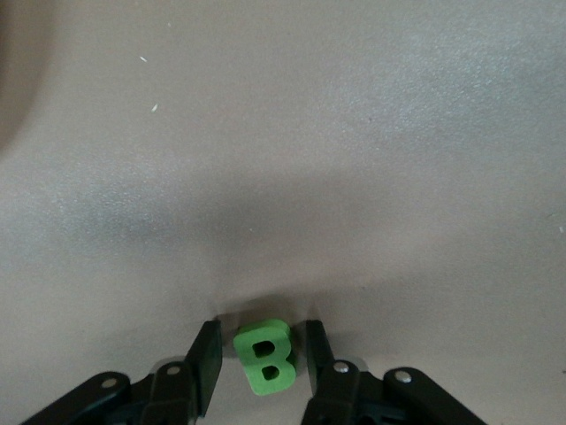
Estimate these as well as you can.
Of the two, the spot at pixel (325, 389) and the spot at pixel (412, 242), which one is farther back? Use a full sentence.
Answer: Out of the spot at pixel (325, 389) and the spot at pixel (412, 242), the one further from the camera is the spot at pixel (412, 242).
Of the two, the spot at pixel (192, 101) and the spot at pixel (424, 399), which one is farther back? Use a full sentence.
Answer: Out of the spot at pixel (192, 101) and the spot at pixel (424, 399), the one further from the camera is the spot at pixel (192, 101).
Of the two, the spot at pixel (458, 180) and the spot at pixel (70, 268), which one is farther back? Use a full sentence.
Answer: Out of the spot at pixel (458, 180) and the spot at pixel (70, 268), the one further from the camera is the spot at pixel (70, 268).
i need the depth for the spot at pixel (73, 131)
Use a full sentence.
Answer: In camera coordinates, the spot at pixel (73, 131) has a depth of 15.1 cm.
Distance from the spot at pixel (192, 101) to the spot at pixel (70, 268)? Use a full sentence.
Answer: Going straight from the spot at pixel (70, 268) to the spot at pixel (192, 101) covers 9.8 cm.
